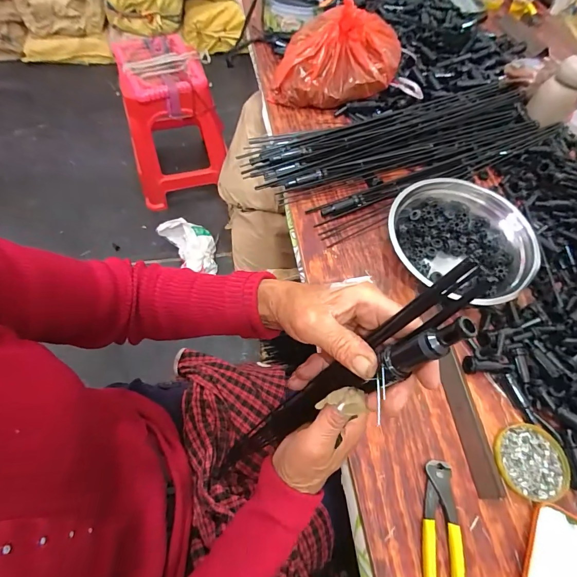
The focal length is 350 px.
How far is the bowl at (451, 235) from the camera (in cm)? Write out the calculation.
Endpoints: (390, 242), (538, 242)
Actual size ≈ 23.1 cm
Size in the image = 538 - 390 = 148 px
Distance from the camera = focal length * actual size / size in the image = 350 * 23.1 / 148 = 54.6 cm
